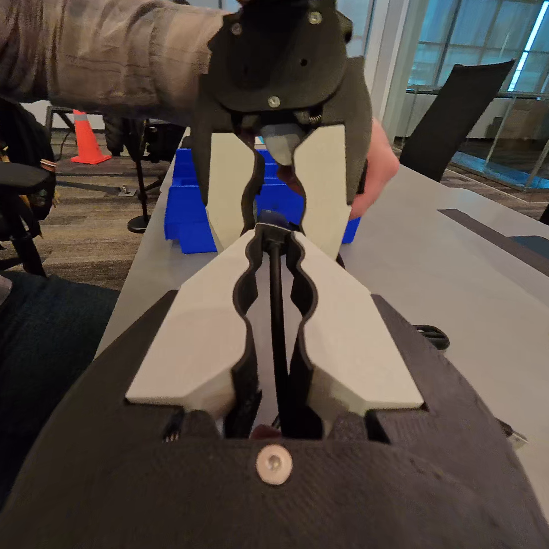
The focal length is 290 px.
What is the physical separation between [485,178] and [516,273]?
3.986 metres

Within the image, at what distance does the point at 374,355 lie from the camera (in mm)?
75

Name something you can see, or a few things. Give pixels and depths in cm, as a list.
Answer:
- silver screw (274,464): 5.4 cm

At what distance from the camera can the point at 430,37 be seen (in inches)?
171.48

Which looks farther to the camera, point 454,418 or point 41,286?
point 41,286

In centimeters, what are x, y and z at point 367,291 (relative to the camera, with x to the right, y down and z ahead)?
(3.0, 0.5, 9.6)

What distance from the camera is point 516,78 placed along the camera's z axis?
15.366 feet

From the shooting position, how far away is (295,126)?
16.4 centimetres

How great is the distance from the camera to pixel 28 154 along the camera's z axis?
1.037 metres

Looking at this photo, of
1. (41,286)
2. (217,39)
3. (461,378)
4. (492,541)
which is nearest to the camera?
(492,541)

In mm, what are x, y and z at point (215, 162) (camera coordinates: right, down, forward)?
(-33, -63, 161)

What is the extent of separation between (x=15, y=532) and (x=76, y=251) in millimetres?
1997

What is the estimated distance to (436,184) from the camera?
78.7 centimetres

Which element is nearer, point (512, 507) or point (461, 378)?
point (512, 507)

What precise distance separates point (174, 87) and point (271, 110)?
134 millimetres

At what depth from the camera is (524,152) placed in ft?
13.261

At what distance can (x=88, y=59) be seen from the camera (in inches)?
9.18

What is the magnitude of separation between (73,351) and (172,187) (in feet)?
0.702
